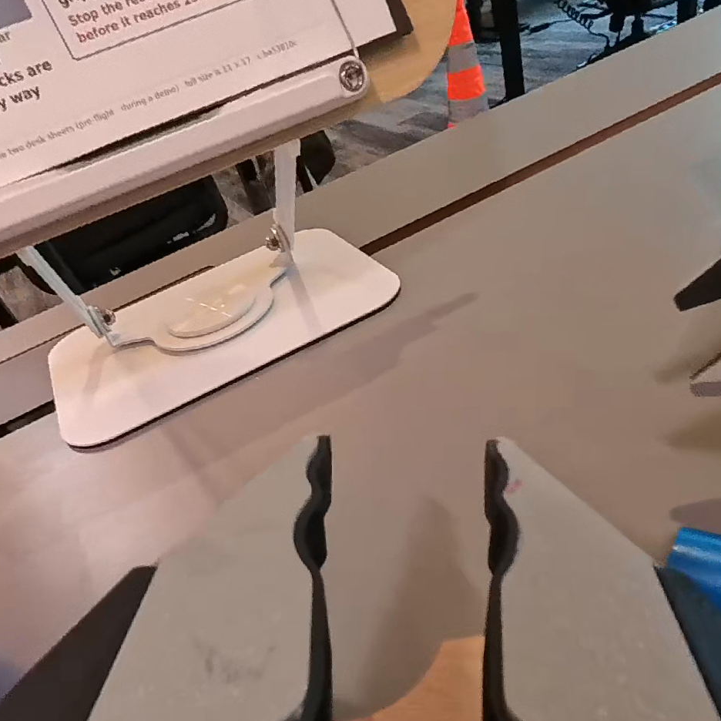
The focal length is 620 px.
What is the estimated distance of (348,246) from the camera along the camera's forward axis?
1.604ft

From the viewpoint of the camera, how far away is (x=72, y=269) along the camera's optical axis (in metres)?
1.700

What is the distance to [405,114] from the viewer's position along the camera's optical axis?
3860 mm

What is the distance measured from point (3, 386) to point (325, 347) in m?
0.245

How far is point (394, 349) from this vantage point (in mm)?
361

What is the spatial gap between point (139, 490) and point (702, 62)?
2.022 ft

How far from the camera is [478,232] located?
45.6cm

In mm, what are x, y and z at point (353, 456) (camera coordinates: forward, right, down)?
(292, -2, 48)

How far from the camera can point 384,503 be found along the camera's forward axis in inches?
10.20

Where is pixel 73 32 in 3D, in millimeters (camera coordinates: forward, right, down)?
(296, -113, -124)

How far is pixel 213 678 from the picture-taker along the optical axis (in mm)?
71

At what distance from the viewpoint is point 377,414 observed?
0.314 m
